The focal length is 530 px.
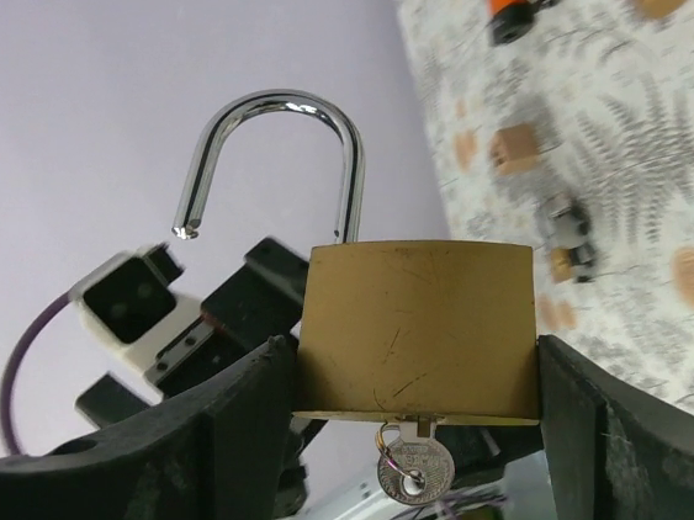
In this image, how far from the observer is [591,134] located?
34.4 centimetres

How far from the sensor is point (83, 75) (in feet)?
2.507

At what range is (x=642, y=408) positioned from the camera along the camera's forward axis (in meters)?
0.083

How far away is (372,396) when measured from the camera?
0.126m

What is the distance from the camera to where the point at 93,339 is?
0.799 m

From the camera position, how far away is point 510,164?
0.422 metres

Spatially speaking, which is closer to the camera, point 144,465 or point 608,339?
point 144,465

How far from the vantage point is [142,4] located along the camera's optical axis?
0.762 meters

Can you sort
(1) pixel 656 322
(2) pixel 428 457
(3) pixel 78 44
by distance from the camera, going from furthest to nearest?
(3) pixel 78 44
(1) pixel 656 322
(2) pixel 428 457

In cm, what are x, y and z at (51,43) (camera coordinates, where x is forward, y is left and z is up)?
(75.6, 38.1, 28.1)

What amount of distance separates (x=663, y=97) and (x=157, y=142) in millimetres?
673

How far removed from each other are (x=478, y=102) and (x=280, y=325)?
32.5 centimetres

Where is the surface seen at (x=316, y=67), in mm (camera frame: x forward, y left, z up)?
(792, 42, 279)

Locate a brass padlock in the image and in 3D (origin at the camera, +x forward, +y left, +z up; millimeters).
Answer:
(420, 306), at (129, -18, -11)

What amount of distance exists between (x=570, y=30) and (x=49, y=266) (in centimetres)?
72.5

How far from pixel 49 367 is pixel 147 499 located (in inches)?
32.87

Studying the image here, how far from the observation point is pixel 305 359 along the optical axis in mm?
137

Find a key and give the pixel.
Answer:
(414, 471)

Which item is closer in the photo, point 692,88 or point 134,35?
point 692,88
